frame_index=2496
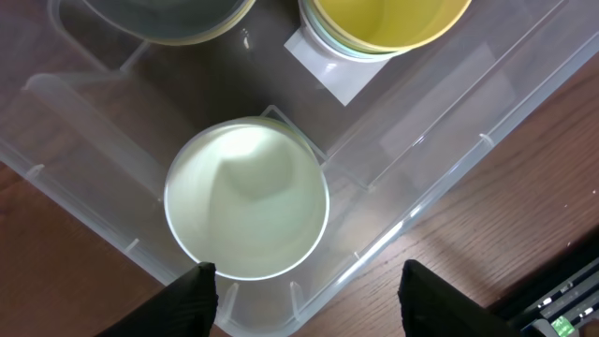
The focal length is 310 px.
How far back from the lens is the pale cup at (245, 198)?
About 16 cm from the camera.
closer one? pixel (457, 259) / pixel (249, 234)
Pixel (249, 234) is nearer the lens.
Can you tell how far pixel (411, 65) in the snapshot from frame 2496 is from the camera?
Its depth is about 26 cm.
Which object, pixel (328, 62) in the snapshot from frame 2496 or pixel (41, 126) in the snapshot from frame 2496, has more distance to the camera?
Pixel (328, 62) in the snapshot from frame 2496 is more distant.
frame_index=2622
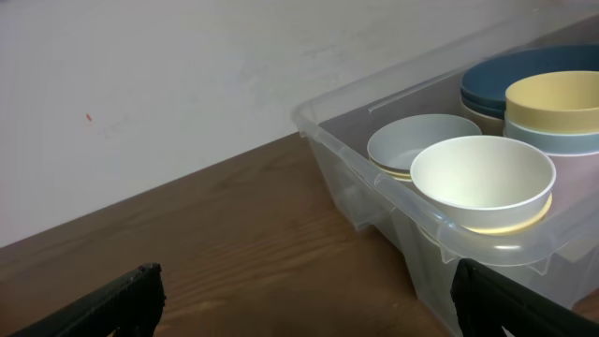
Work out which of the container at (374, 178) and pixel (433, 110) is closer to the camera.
The container at (374, 178), by the look of it.
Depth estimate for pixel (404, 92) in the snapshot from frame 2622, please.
Depth: 39 cm.
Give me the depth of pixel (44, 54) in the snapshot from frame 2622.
48 cm from the camera.
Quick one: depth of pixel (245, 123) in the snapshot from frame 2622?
About 60 cm.
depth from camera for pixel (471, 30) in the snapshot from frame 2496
Close to 25 cm.
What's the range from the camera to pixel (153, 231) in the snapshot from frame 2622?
Pixel (153, 231) in the snapshot from frame 2622 sits about 47 cm away.
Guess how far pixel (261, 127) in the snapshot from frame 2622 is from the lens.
62 cm from the camera.
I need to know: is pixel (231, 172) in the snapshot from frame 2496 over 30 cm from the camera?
no
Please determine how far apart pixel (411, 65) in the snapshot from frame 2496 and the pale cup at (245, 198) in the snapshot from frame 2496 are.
That's roughly 19 cm.
